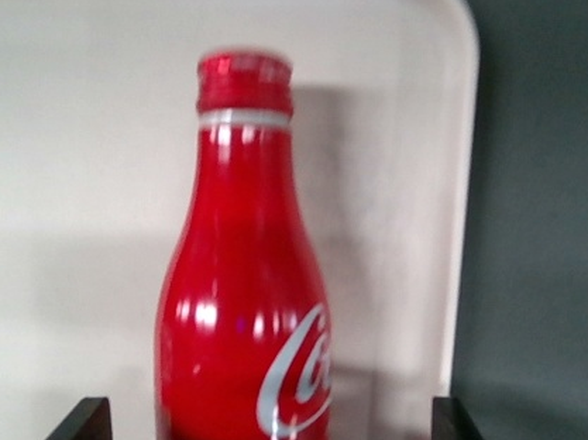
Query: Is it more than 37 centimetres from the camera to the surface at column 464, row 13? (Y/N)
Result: N
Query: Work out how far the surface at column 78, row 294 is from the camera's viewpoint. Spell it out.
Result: Twenty-one centimetres
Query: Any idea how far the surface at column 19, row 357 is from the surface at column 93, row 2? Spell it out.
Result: Fifteen centimetres
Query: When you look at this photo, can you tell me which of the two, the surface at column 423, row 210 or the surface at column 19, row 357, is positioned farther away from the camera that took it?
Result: The surface at column 19, row 357
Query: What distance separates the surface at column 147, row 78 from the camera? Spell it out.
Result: Twenty-one centimetres
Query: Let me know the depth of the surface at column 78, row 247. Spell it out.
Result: Twenty-one centimetres
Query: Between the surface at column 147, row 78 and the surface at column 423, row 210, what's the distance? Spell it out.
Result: Eleven centimetres
